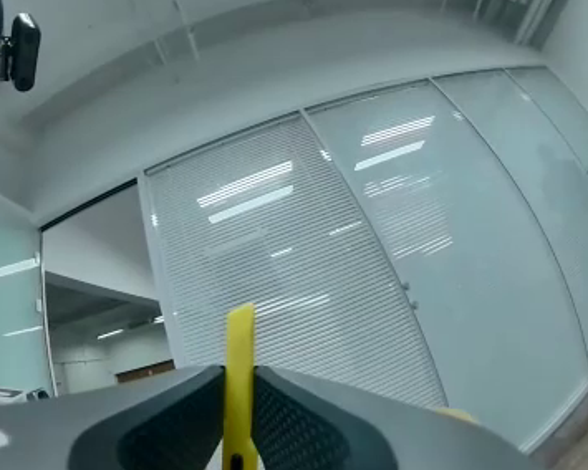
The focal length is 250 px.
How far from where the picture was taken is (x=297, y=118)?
1605 millimetres

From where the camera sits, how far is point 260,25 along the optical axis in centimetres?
202.0

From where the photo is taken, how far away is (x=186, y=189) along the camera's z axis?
1395 mm

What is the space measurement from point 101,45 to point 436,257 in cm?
268.3

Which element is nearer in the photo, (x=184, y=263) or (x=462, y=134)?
(x=184, y=263)

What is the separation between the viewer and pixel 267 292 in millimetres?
1192

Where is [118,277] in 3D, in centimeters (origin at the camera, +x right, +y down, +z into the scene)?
(-170.2, 41.3, 203.9)

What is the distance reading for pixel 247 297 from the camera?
117.9 cm

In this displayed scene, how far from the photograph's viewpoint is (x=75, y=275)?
1.58 m

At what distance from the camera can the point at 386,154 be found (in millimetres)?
1504

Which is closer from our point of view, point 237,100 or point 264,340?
point 264,340

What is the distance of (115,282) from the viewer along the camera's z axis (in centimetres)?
200.1

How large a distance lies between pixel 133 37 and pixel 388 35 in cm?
220.3

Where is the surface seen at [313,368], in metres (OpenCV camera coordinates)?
(0.107, 0.602, 1.068)

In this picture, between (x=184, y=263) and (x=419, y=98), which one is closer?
(x=184, y=263)

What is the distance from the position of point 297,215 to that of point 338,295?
46.1cm

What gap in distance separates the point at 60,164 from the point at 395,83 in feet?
8.87
